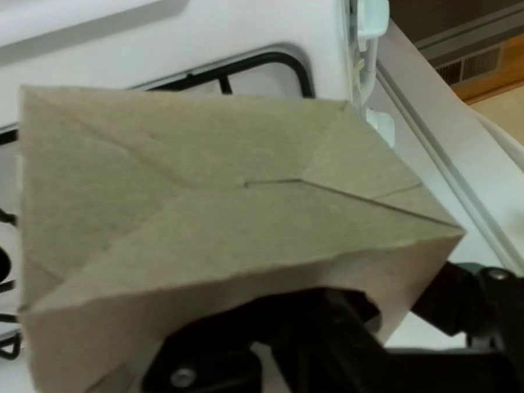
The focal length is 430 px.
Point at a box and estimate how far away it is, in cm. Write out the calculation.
Location: (210, 202)
Edges: (24, 252), (449, 252)
Size in pixels = 449 - 24 = 425 px
Physical size ~ 11.2 cm
Depth = focal length * physical size / size in pixels = 430 * 11.2 / 425 = 11.3 cm
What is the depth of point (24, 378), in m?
0.47
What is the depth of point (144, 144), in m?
0.13
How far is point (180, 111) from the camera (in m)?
0.14
